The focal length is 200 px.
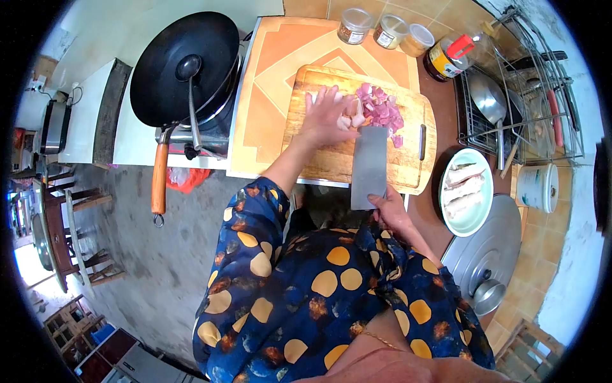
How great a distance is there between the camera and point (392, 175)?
1.467 feet

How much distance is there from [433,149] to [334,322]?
48.1 centimetres

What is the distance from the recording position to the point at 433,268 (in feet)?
0.719

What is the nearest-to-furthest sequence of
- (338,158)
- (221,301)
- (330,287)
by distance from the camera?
(221,301)
(330,287)
(338,158)

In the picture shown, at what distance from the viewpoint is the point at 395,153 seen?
0.445 meters

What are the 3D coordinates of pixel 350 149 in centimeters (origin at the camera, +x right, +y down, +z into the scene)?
(9.4, -8.8, 44.6)

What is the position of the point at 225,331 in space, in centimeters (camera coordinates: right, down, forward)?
(-8.1, 13.8, 13.7)

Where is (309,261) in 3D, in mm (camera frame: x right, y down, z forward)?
(-1, 92, 232)

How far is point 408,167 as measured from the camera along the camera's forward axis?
449 millimetres

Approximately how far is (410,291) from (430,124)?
1.432 feet

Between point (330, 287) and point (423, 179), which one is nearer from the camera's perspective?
point (330, 287)

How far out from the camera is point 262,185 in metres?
0.319

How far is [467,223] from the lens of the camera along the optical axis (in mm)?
438

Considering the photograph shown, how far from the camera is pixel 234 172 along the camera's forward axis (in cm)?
44.9

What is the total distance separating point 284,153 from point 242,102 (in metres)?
0.207

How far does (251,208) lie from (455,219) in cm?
52.7

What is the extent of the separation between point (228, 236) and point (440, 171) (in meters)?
0.554

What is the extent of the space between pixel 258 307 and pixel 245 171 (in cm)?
34.4

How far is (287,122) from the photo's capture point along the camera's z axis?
1.407ft

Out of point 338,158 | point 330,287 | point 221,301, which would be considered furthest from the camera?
point 338,158

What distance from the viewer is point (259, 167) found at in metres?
0.454

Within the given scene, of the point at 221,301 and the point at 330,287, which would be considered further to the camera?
the point at 330,287

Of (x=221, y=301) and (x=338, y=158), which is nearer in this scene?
(x=221, y=301)
